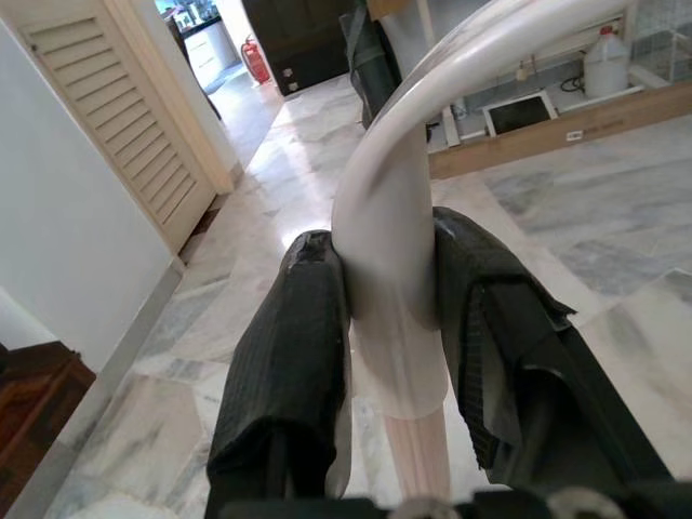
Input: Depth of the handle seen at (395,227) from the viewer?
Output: 7.6 centimeters
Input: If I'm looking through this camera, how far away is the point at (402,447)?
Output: 12.1 centimeters
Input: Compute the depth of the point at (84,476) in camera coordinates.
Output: 102.6 centimeters
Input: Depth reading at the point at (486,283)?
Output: 6.6 centimeters
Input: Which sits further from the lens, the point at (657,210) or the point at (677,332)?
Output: the point at (657,210)
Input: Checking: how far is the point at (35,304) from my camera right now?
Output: 107.1 centimeters
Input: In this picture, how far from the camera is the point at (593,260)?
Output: 101.0 centimeters
